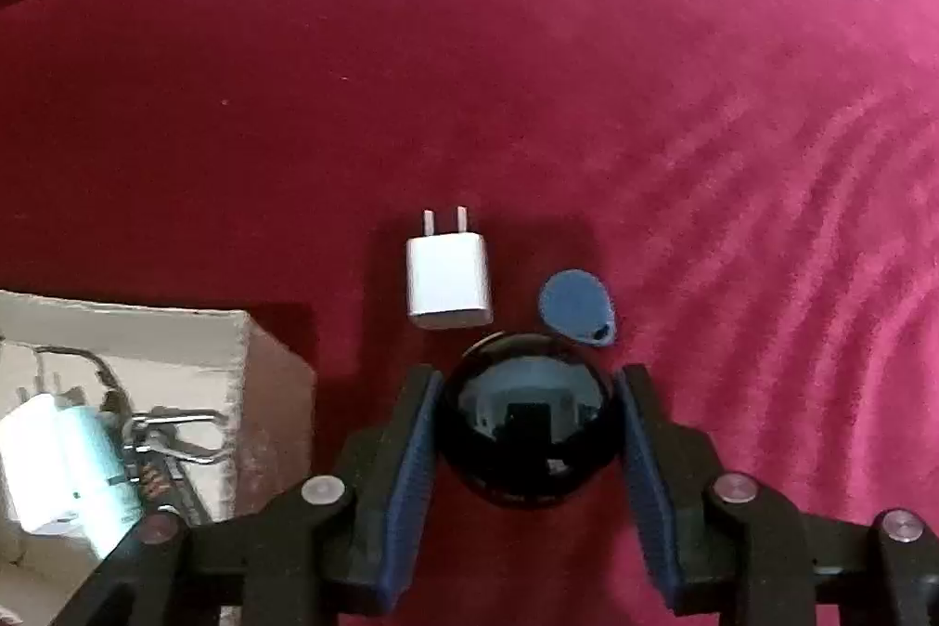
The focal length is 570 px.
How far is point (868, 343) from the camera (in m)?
0.217
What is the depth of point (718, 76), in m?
0.273
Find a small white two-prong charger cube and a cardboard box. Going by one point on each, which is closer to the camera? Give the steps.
Small white two-prong charger cube: at (444, 269), depth ≈ 20.3 cm
Cardboard box: at (269, 421), depth ≈ 15.7 cm
Compare the depths: 15.7 < 20.3
Answer: cardboard box
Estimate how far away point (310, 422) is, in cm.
19.6
